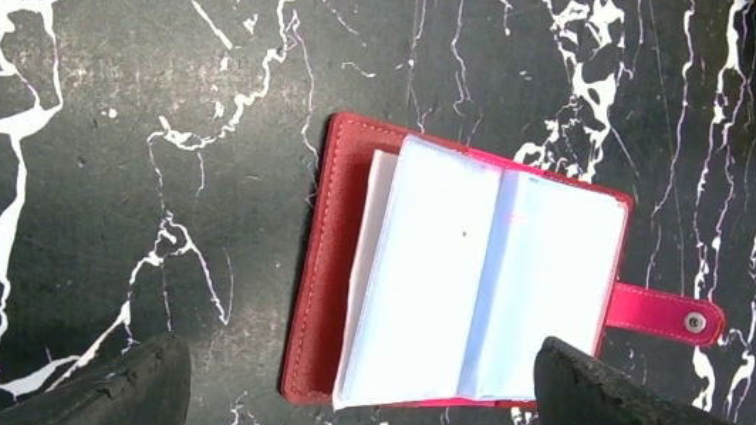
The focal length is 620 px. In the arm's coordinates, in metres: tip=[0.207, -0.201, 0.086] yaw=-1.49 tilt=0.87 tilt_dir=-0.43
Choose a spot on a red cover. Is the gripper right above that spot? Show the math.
Red cover: at (675, 317)
Going straight down, the gripper lands at: (257, 301)
Gap right in the image ≈ 0.194 m
Gap up in the image ≈ -0.021 m
Image right, in the arm's axes = (cos(yaw), sin(yaw)) = (cos(-1.49), sin(-1.49)) = (0.081, -0.997)
Image up, in the arm's axes = (-sin(yaw), cos(yaw)) = (0.997, 0.081)
Move = gap right * image right + gap up * image up = 0.194 * (0.081, -0.997) + (-0.021) * (0.997, 0.081) = (-0.005, -0.195) m
Target = tip + move = (0.207, -0.201) + (-0.005, -0.195) = (0.202, -0.396) m
Distance to move = sqrt((-0.005)^2 + (-0.195)^2) = 0.195 m
Lined up (within 0.02 m)? 0.195 >= 0.02, so no
